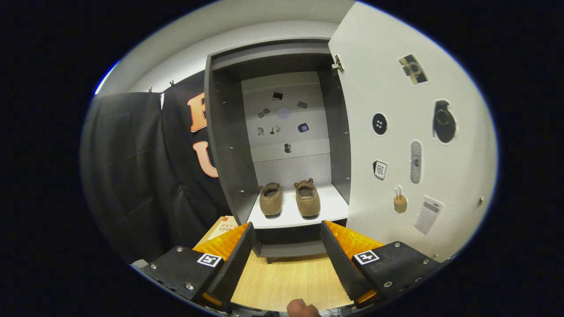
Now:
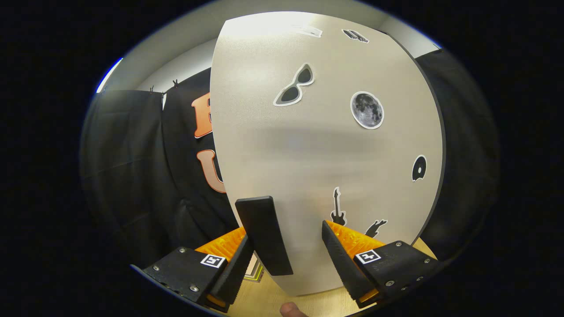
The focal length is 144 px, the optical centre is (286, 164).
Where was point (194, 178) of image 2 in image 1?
[190, 167]
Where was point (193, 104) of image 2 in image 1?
[188, 103]
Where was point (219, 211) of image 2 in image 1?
[212, 195]
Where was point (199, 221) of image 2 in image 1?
[195, 205]
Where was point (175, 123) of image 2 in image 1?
[173, 120]
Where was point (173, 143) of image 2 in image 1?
[172, 137]
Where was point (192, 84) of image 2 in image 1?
[187, 84]
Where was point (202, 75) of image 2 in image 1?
[196, 76]
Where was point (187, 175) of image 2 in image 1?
[185, 164]
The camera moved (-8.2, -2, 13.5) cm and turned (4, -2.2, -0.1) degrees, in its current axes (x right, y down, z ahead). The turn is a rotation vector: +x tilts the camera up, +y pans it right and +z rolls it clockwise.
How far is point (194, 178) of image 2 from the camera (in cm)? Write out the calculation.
Match in image 1: (190, 167)
Lens distortion: too large to triangulate
Estimated depth ≈ 73.9 cm
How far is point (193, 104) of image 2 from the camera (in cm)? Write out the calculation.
Match in image 1: (188, 103)
Lens distortion: too large to triangulate
Estimated depth ≈ 66.6 cm
